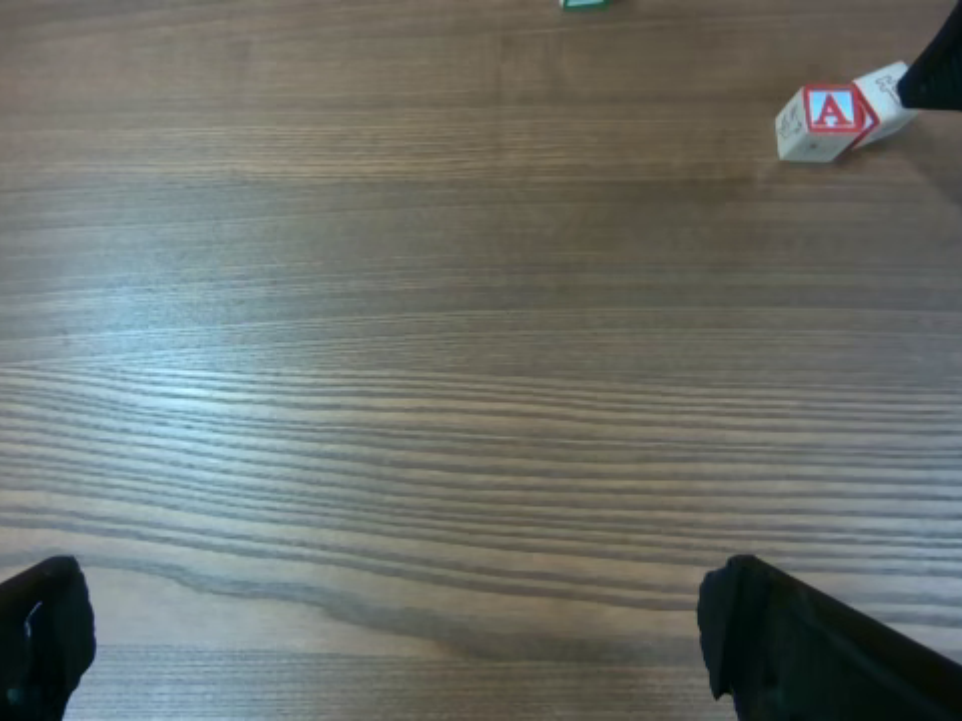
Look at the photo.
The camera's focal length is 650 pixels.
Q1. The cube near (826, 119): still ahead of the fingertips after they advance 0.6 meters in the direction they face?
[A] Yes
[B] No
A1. B

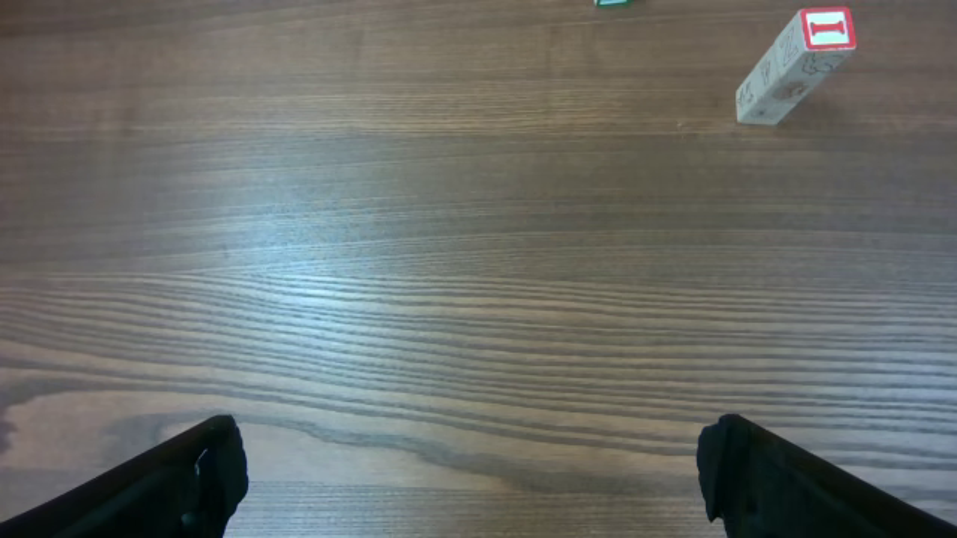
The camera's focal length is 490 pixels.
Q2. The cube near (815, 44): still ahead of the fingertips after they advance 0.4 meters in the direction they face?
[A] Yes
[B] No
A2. B

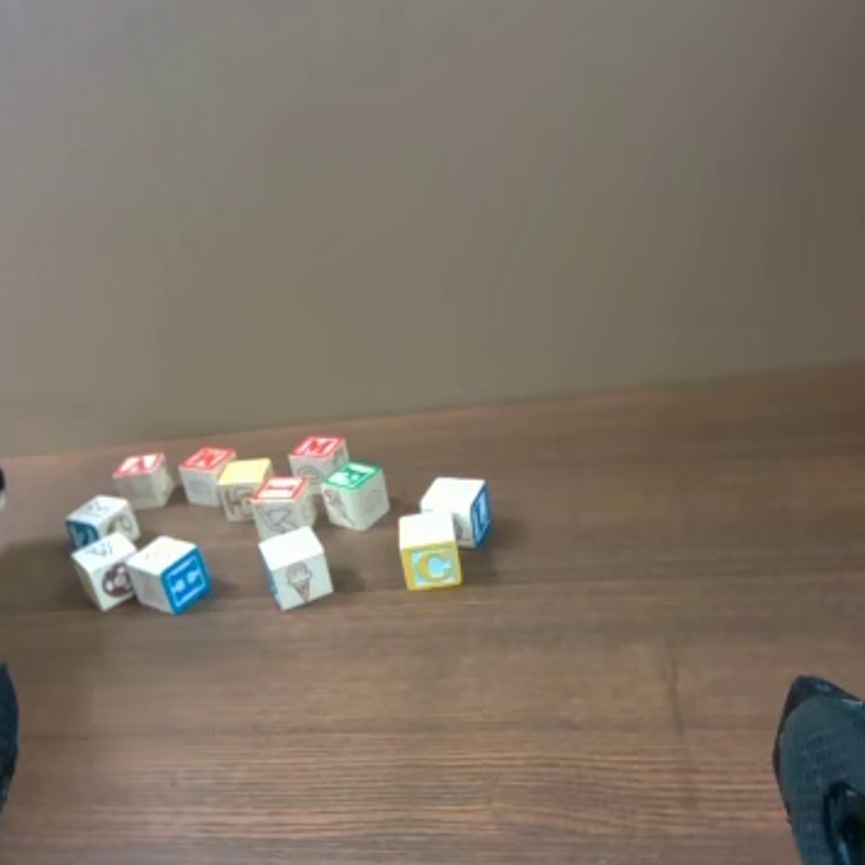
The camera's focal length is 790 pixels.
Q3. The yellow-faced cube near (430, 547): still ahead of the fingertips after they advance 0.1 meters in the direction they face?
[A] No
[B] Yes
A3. B

